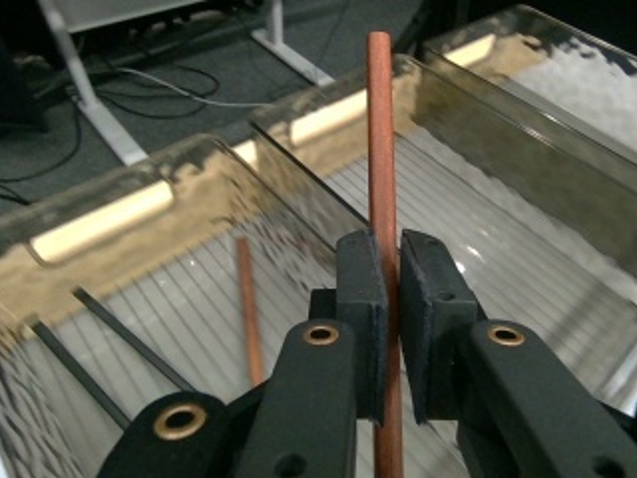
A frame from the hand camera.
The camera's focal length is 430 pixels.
Question: If I'm looking through this camera, how far away is point (178, 90)?
A: 1.6 m
B: 0.9 m
C: 0.5 m
D: 0.2 m
Answer: A

Question: Depth of point (482, 232) from the viewer?
A: 0.1 m
B: 0.3 m
C: 0.7 m
D: 0.2 m
Answer: B

Question: Which one is deeper in the image, point (325, 64) or point (66, 239)?
A: point (66, 239)
B: point (325, 64)
Answer: B

Question: Estimate the camera's range to point (574, 196).
A: 0.3 m
B: 0.2 m
Answer: A

